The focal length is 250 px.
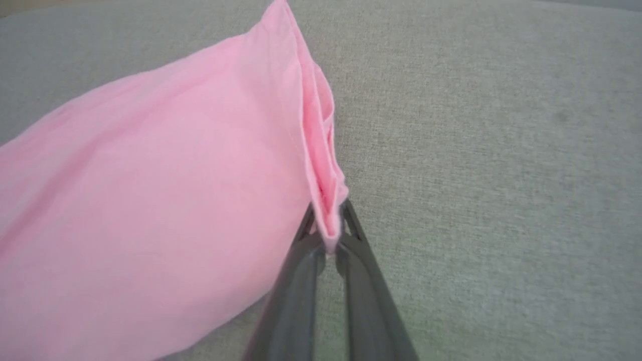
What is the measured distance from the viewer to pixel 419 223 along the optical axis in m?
0.126

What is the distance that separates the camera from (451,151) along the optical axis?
13.8 cm

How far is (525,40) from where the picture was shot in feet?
0.536

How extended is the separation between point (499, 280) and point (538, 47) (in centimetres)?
15.7

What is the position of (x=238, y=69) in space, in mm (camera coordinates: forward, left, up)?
(165, 55, 74)

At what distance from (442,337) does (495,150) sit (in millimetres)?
100

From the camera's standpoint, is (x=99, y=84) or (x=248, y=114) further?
(x=99, y=84)

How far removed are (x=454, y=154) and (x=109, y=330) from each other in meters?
0.198

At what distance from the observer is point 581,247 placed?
11.3 centimetres

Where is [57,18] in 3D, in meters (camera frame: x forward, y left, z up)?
(0.247, 0.286, 0.175)

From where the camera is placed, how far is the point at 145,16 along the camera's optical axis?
0.221 m

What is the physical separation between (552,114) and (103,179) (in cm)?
26.5

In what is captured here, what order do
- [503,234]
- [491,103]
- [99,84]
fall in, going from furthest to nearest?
[99,84]
[491,103]
[503,234]

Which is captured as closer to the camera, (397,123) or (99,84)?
(397,123)

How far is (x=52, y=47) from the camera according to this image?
22.3 centimetres

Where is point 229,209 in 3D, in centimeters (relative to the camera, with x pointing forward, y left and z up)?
(13.0, 4.8, -1.6)

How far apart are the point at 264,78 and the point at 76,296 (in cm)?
15.5

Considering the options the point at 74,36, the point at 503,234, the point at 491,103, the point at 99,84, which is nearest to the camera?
the point at 503,234

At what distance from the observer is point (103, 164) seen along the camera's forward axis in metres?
0.144

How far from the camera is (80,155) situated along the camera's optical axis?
146mm

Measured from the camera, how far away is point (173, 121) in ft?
0.505

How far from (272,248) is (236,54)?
13.5cm

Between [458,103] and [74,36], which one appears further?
[74,36]
